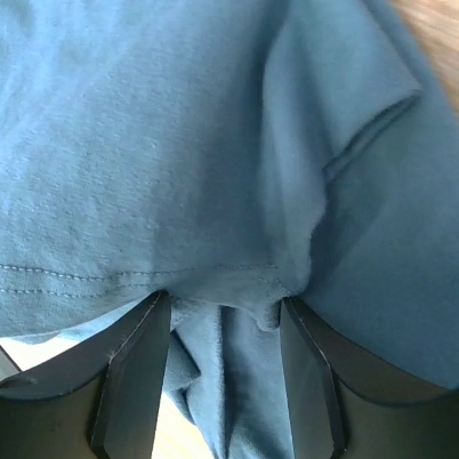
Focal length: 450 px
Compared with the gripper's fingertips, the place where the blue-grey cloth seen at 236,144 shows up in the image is higher.
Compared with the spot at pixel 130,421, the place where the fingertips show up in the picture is higher.
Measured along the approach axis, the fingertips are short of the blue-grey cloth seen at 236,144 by 1.7 centimetres.
